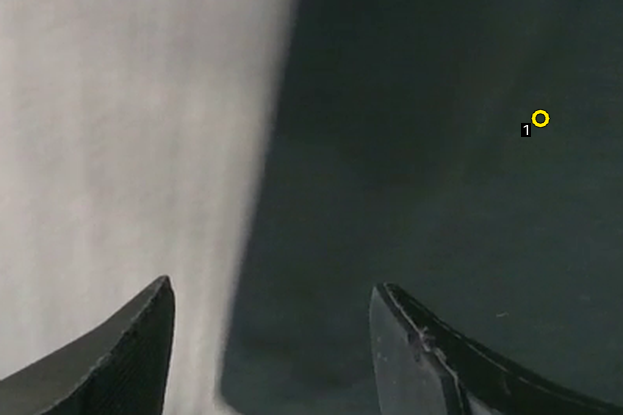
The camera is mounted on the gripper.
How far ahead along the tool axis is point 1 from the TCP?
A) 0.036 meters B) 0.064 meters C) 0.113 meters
A)
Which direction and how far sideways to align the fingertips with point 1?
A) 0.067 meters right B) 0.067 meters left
A)
